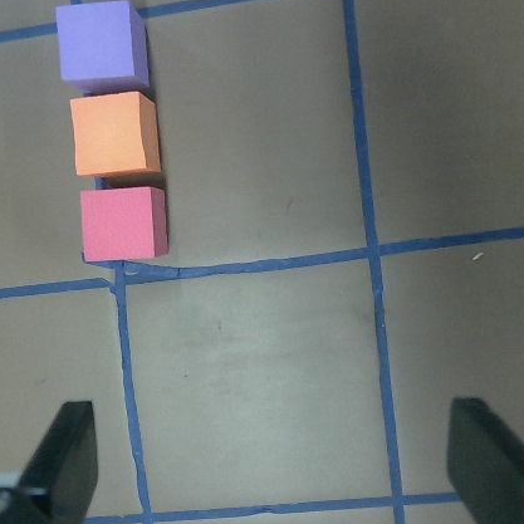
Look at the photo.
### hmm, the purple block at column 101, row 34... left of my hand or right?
That's left.

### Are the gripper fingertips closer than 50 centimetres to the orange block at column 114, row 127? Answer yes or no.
yes

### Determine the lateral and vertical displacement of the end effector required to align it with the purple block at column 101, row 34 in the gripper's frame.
It's 4.8 inches left and 6.0 inches up.

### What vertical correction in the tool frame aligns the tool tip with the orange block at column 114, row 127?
Move the gripper 3.2 inches up.

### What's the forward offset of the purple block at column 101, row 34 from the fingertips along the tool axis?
13.4 inches along the approach axis.

